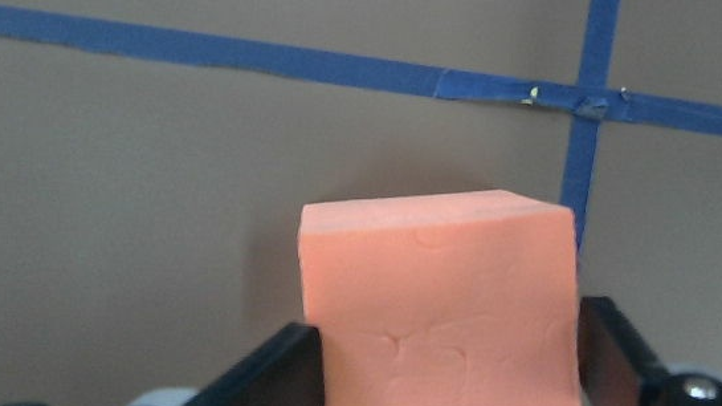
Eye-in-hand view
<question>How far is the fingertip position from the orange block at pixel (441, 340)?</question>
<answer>about 0.7in</answer>
